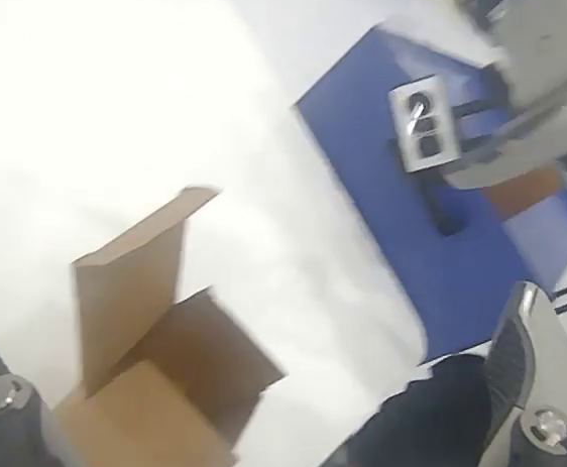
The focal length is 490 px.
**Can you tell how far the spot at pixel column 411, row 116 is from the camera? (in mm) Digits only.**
320

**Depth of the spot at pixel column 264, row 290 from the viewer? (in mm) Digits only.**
460

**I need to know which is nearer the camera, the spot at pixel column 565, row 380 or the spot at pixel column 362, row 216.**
spot at pixel column 565, row 380

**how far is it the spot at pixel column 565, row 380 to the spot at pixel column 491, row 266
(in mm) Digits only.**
508

